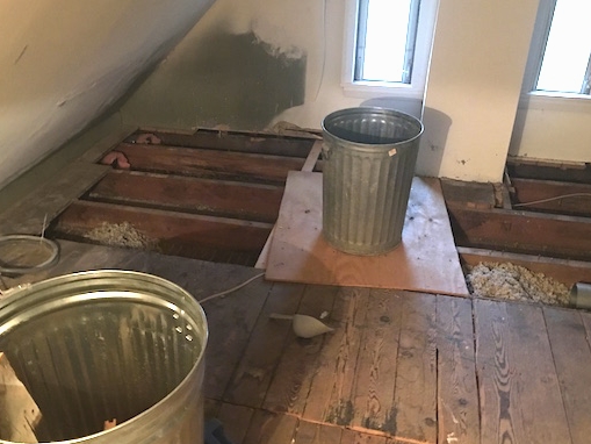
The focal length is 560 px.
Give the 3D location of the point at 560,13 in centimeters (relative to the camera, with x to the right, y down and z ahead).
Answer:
(137, -108, 294)

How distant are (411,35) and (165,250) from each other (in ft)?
5.76

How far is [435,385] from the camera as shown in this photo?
5.69 ft

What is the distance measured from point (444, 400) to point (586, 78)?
2.20 m

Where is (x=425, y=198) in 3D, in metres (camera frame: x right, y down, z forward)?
(0.64, -0.12, 2.78)

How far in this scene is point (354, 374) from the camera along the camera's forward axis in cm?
176

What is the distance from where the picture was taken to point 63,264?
2.27 meters

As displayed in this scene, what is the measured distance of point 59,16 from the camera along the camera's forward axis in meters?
1.50

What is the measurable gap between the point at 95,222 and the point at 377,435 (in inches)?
70.3

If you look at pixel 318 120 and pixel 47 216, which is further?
pixel 318 120

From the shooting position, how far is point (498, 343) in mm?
1906

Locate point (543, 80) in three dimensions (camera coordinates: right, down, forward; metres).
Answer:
(1.36, -0.77, 3.11)

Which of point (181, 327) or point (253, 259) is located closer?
point (181, 327)

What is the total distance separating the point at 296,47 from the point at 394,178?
1.38m

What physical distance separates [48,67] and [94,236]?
112cm

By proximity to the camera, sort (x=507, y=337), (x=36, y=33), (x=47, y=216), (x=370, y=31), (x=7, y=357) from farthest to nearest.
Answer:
1. (x=370, y=31)
2. (x=47, y=216)
3. (x=507, y=337)
4. (x=36, y=33)
5. (x=7, y=357)

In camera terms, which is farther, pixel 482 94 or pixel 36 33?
pixel 482 94

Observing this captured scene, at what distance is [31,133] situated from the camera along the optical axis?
7.10 feet

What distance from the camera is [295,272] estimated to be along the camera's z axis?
222cm

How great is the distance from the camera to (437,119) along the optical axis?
2.81 metres

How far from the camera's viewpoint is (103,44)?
198cm

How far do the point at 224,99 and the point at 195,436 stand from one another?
264 centimetres

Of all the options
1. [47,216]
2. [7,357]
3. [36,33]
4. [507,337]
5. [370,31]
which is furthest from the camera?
[370,31]
